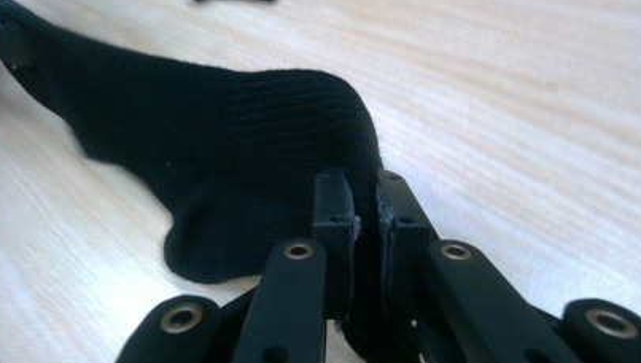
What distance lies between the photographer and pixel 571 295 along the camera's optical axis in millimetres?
127

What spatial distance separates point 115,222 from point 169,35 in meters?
0.148

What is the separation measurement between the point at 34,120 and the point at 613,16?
0.358m

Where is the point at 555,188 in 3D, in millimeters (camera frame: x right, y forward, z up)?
(103, 150, -3)

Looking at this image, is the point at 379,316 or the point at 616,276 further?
the point at 616,276

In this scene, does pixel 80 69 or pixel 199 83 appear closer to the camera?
pixel 199 83

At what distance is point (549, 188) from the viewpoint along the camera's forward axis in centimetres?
15.0

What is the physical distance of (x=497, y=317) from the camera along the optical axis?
0.172 ft

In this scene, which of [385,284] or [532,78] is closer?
[385,284]

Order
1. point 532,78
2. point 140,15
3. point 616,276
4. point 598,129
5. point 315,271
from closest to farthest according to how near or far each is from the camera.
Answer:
point 315,271, point 616,276, point 598,129, point 532,78, point 140,15

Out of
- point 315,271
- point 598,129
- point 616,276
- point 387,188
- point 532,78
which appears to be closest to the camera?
point 315,271

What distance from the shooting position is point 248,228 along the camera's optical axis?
0.136 meters

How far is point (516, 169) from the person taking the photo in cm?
15.7

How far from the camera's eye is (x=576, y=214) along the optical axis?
143 millimetres

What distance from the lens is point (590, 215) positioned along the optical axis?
0.142 meters

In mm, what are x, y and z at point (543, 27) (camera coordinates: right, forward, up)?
(132, 202, 91)

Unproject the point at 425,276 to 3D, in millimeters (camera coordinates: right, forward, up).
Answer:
(21, 69, -19)

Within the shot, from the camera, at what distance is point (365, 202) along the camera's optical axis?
9.7 centimetres

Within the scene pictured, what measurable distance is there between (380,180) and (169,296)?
0.102m

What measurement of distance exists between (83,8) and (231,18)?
0.139 meters

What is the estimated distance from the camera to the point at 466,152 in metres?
0.165

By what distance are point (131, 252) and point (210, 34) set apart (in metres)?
0.160

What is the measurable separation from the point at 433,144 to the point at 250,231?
0.098m
